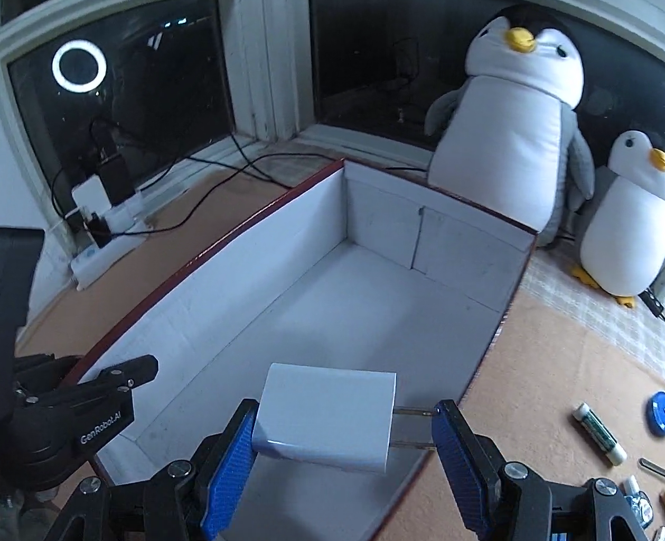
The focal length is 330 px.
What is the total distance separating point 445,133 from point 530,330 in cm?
24.5

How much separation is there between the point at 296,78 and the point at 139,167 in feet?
1.02

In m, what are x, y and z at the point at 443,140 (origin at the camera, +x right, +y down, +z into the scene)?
(0.129, -0.159, 0.354)

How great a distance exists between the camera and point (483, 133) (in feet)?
0.98

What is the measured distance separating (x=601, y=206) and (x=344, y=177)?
0.29 m

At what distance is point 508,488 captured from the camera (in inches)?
2.28

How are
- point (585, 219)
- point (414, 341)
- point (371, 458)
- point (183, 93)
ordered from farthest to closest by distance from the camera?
point (183, 93) > point (585, 219) > point (414, 341) > point (371, 458)

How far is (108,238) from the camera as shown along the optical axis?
0.36 metres

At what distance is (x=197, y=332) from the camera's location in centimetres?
23.0

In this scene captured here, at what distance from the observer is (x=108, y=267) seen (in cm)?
36.1

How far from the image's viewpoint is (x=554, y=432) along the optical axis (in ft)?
0.65

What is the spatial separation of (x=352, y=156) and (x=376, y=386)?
48.9cm

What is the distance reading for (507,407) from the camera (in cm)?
21.9

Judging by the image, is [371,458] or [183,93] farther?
[183,93]

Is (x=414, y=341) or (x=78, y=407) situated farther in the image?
(x=414, y=341)

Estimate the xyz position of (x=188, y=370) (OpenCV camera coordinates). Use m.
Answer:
(-0.117, 0.077, 0.235)

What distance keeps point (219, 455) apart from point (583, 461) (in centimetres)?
27.8

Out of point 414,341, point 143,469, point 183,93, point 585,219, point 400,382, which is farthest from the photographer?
point 183,93

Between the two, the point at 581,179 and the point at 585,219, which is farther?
the point at 585,219

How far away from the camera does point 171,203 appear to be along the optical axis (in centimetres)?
46.2

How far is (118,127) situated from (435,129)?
46.0 cm

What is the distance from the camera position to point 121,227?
0.37 metres

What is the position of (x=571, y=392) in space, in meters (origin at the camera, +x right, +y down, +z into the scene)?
(0.216, 0.101, 0.220)
